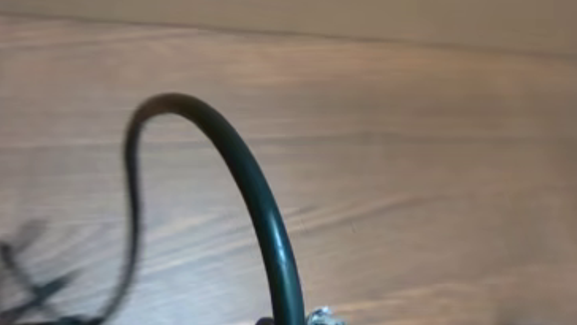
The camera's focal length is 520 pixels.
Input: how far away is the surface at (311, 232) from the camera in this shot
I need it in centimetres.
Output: Around 61.6 cm.
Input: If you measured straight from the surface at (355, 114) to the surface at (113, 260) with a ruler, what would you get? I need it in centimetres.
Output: That's roughly 37.2 cm.
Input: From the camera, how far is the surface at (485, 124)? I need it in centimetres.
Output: It's 81.0 cm away.
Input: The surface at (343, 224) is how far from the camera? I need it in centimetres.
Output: Its depth is about 63.7 cm.
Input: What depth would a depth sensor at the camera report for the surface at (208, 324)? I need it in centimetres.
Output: About 52.9 cm.
